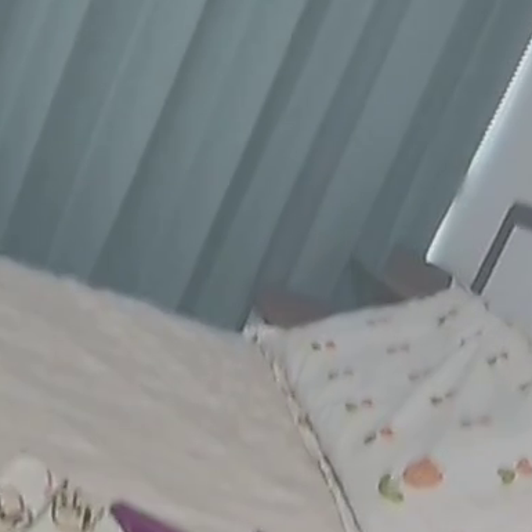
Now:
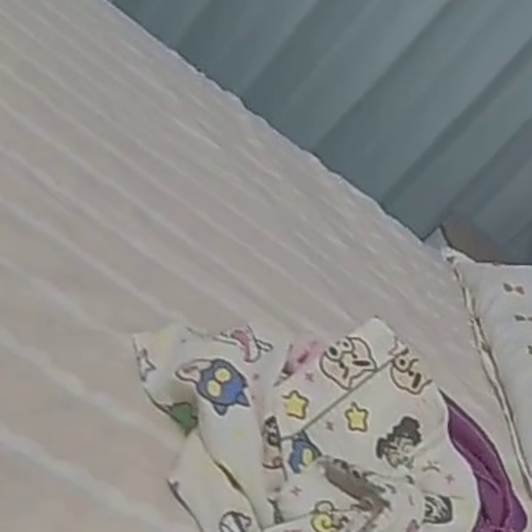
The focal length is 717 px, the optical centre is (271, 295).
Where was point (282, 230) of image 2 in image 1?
[11, 372]
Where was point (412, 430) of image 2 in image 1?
out of view
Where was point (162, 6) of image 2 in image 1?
out of view
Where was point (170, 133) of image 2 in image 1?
out of view
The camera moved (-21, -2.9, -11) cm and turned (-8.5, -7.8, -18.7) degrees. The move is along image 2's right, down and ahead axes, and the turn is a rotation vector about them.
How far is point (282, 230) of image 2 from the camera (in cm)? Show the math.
Same point in image 1: (11, 372)
Lens distortion: too large to triangulate
Depth by eye ≈ 98.6 cm
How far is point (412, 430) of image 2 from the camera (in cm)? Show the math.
Same point in image 1: out of view, so can't triangulate
Depth by eye ≈ 57.1 cm
